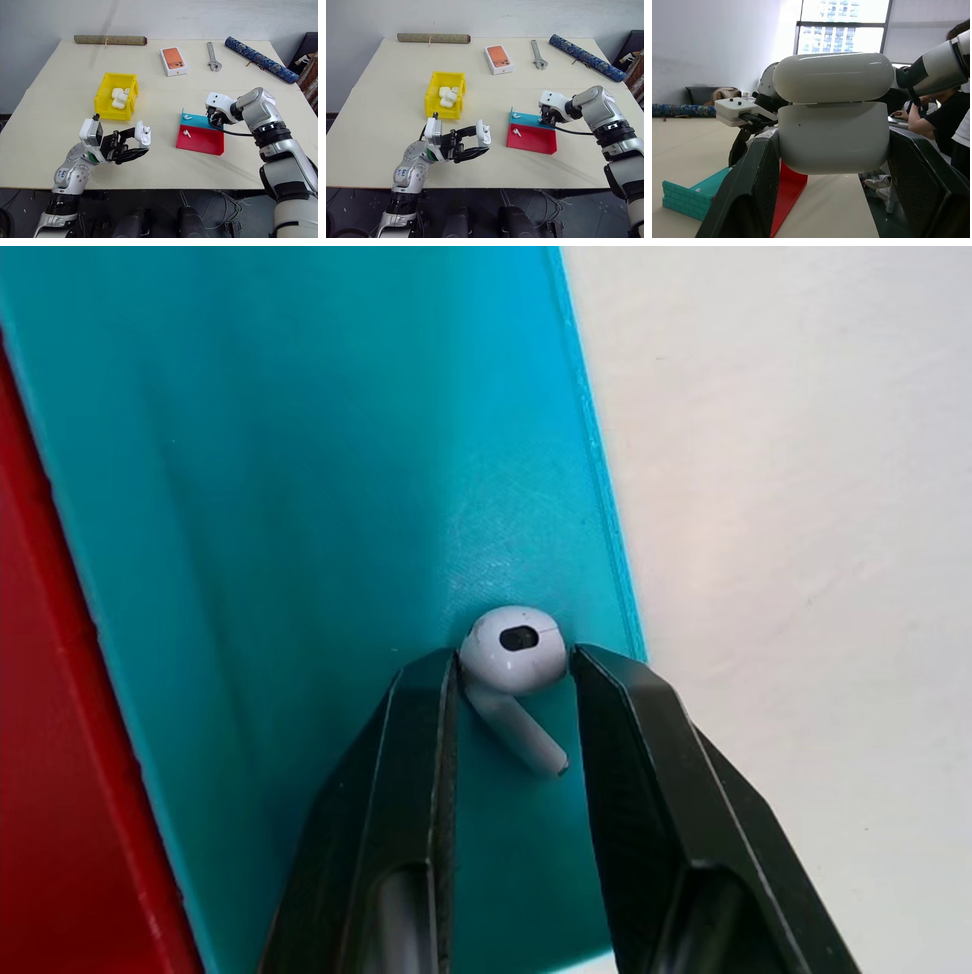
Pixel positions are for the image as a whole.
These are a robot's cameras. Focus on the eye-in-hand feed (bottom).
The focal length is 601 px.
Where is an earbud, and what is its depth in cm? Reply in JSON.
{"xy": [513, 670], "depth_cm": 9.1}
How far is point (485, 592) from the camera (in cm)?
11.0
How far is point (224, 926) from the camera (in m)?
0.074
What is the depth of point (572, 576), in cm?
11.2
